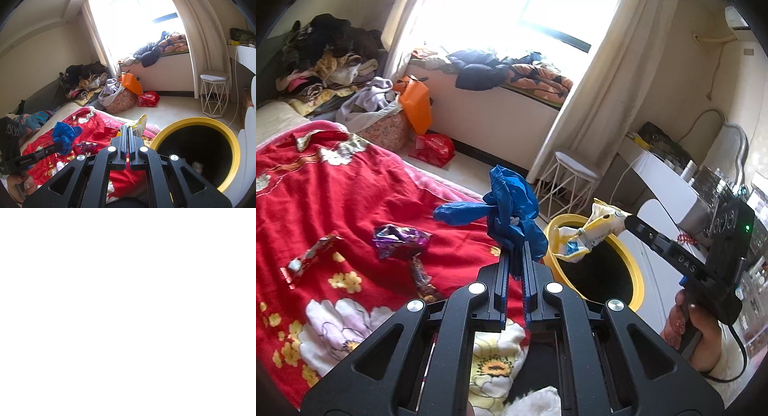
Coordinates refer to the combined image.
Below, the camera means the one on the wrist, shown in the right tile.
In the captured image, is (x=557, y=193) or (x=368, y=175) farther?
(x=557, y=193)

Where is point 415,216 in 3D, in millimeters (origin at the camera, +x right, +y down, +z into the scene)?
(-167, 21, 311)

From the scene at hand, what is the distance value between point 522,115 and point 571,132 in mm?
394

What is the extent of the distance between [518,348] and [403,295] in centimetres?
15.8

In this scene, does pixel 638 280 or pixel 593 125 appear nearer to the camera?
pixel 638 280

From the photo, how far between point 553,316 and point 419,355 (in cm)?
5.3

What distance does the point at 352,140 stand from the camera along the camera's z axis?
0.374 meters

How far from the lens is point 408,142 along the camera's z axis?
53.83 inches

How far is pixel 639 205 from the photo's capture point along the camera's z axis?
1.348 meters

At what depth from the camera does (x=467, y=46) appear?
1357 millimetres

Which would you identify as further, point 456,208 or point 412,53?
point 412,53

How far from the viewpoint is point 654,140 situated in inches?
40.94

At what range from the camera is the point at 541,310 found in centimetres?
7.0

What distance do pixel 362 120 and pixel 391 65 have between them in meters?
0.638

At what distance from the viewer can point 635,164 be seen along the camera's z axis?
97.6 centimetres

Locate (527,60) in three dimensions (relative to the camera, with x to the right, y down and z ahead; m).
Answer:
(0.121, -1.093, 1.220)

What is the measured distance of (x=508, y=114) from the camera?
1391 millimetres

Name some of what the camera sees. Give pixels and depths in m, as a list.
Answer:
- yellow-and-white snack bag (588, 231): 0.228 m
- shiny purple wrapper (400, 238): 0.210 m
